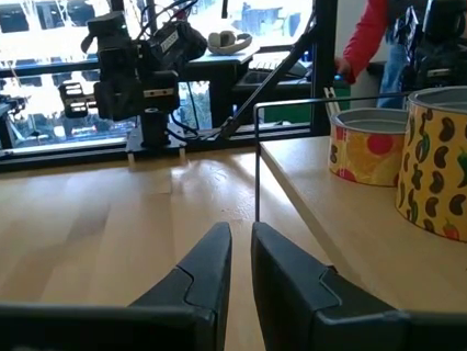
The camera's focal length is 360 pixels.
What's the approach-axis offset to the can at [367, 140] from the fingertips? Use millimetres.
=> 112 mm.
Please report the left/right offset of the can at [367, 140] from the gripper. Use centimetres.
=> 8.7 cm to the right.
